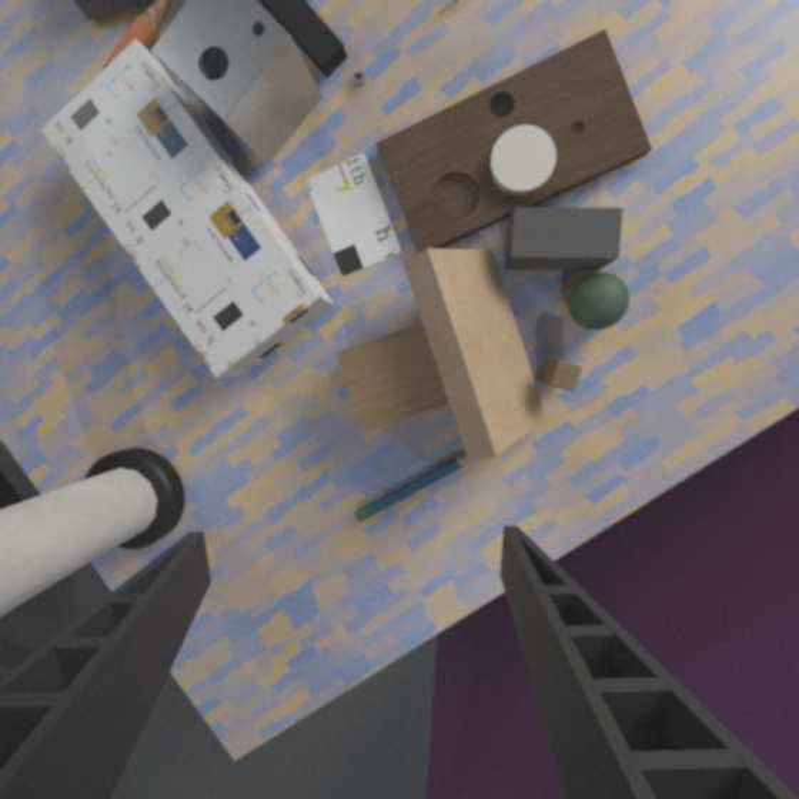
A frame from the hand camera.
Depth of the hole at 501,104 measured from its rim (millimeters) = 10
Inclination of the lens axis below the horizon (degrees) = 81
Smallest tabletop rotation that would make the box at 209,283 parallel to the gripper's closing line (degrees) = 55
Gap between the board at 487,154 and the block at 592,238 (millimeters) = 6
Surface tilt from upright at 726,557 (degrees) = 0
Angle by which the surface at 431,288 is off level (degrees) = 30
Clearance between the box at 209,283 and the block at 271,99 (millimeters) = 9
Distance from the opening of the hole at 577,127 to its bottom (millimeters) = 3
